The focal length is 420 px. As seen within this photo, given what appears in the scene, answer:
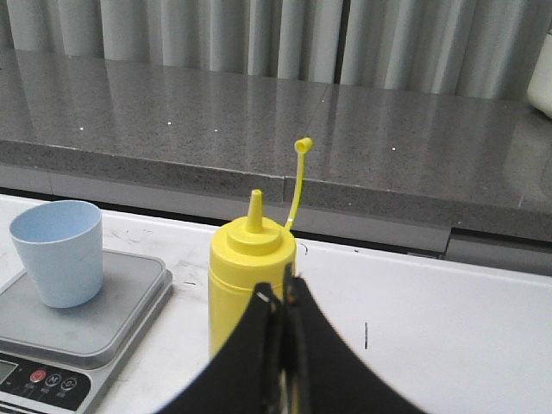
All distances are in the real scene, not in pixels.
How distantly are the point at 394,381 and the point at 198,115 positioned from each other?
0.565 metres

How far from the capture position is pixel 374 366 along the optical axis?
0.415 m

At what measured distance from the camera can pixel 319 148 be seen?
26.26 inches

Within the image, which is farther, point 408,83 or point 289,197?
point 408,83

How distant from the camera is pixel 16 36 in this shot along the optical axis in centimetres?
121.3

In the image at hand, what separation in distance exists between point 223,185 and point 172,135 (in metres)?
0.159

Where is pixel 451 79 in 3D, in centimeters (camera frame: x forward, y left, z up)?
(103.3, -43.0, 28.3)

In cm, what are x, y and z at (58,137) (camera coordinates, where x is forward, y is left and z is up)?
(64.5, 32.4, 9.0)

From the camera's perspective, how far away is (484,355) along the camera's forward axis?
17.16 inches

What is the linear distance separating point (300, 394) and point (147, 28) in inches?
50.00

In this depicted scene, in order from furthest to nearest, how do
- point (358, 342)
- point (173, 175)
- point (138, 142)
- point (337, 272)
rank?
point (138, 142) > point (173, 175) > point (337, 272) > point (358, 342)

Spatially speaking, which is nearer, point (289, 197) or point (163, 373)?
point (163, 373)

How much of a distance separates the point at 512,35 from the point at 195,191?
811mm

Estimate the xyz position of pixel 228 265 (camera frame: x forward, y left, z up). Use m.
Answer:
(0.281, 0.030, -0.045)

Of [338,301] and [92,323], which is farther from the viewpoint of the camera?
[338,301]

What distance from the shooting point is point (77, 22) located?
1171 mm

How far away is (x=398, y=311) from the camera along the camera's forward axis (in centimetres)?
48.7

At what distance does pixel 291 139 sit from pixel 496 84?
1.982 ft

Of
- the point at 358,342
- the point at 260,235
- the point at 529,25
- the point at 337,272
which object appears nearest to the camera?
the point at 260,235

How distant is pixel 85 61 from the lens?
1150 millimetres

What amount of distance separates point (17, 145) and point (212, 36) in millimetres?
613

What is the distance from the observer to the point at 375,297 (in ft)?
1.654

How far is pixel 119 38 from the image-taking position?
3.808 ft
